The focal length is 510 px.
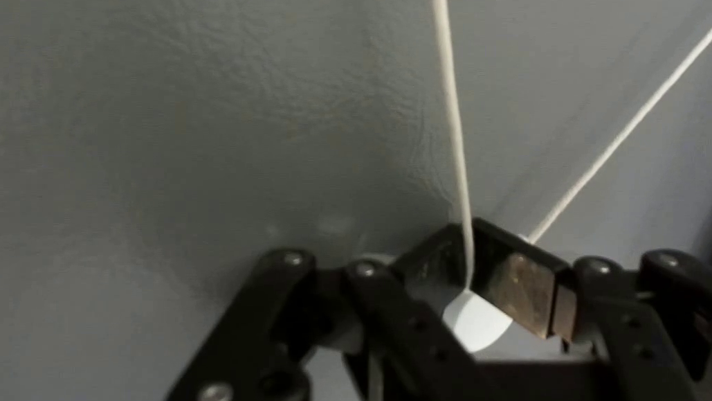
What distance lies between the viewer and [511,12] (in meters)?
0.126

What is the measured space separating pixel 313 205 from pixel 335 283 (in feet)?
0.064

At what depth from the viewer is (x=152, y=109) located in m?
0.094

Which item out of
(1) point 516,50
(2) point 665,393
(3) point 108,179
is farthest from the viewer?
(1) point 516,50

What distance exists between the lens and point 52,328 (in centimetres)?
10.6

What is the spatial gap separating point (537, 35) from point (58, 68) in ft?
0.368

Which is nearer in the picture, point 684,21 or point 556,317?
point 556,317

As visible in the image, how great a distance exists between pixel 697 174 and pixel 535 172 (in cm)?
11.6

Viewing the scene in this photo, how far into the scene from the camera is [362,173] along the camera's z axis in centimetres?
12.5

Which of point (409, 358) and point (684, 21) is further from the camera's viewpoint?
point (684, 21)

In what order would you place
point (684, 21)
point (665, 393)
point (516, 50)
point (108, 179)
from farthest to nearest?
point (684, 21), point (516, 50), point (108, 179), point (665, 393)

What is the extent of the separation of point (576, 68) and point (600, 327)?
85 mm

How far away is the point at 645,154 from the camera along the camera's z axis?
0.631ft

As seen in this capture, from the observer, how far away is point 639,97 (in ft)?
0.569

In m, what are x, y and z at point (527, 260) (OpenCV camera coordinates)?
(0.043, 0.015, 0.128)

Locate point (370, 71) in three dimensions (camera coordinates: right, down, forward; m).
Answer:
(0.003, -0.029, 0.113)

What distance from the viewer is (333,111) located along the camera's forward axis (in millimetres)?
113

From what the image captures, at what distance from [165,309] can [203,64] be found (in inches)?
2.20

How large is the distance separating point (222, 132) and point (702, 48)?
17.6cm

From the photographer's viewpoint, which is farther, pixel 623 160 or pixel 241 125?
pixel 623 160

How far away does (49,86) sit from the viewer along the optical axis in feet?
0.281

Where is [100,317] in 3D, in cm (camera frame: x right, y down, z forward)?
(-5.4, 2.5, 10.9)

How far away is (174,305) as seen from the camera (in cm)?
11.7
